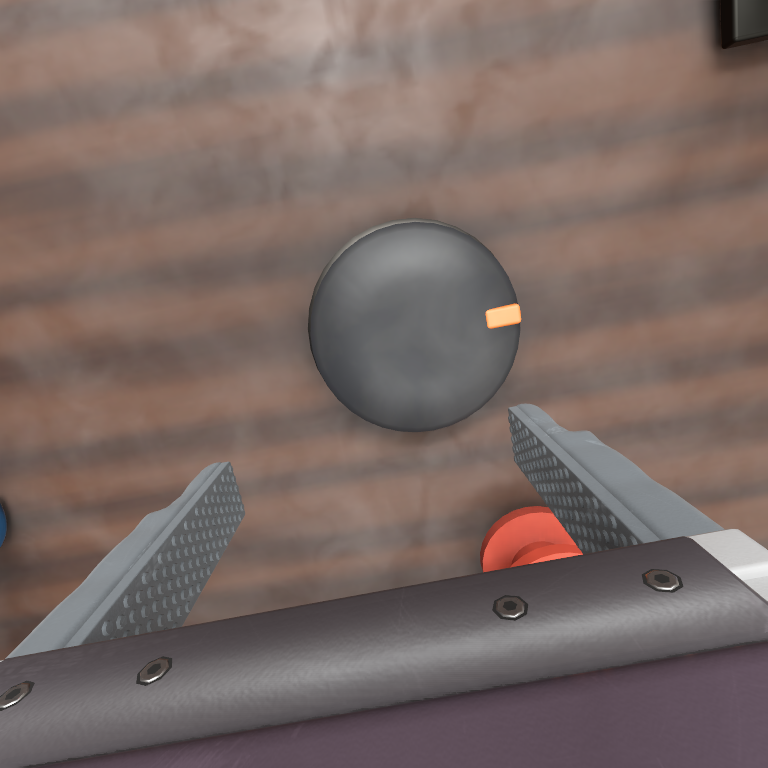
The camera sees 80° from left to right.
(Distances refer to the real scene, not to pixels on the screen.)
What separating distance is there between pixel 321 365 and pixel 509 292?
0.102 metres

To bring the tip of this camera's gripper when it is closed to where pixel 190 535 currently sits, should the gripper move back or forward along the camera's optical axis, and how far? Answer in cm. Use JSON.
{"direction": "back", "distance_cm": 4.4}

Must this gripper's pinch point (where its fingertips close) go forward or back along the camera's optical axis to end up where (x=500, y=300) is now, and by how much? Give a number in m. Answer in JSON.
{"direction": "forward", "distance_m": 0.044}

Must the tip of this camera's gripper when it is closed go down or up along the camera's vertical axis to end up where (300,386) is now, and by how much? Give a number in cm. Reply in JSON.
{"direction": "up", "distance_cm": 3.0}

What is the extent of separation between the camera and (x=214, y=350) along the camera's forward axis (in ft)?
0.867

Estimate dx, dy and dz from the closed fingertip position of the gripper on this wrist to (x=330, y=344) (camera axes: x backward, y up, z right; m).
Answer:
(-0.048, 0.051, -0.023)

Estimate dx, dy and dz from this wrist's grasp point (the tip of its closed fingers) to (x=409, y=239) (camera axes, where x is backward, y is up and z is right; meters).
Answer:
(-0.037, 0.101, 0.016)

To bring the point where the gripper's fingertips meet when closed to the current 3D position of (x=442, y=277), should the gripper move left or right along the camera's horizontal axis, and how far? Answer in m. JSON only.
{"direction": "right", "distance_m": 0.033}

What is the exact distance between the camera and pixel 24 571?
11.64 inches

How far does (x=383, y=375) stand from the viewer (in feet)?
0.765

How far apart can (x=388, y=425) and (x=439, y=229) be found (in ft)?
0.336

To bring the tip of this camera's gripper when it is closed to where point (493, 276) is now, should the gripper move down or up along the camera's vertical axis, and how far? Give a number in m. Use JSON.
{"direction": "up", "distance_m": 0.084}

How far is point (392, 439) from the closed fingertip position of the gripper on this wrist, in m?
0.095

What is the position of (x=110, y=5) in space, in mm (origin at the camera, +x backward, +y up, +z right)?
(-225, 186, -134)

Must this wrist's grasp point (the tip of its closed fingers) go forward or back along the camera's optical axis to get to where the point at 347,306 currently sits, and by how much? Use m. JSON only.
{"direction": "forward", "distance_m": 0.043}

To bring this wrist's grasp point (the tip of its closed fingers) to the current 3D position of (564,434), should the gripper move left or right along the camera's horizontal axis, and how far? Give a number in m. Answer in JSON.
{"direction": "right", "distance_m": 0.059}

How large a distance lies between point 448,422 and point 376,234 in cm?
10.3

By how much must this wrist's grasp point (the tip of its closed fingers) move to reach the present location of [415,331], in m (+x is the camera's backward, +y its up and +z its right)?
(-0.045, 0.057, 0.020)

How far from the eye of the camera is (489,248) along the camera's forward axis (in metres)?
0.253

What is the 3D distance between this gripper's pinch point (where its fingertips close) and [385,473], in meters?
0.103
